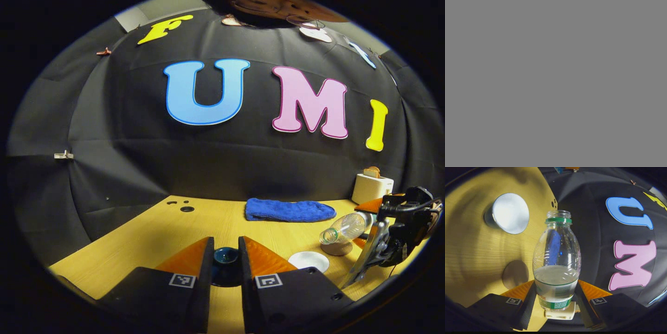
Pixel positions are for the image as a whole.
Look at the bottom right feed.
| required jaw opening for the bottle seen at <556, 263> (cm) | 6 |
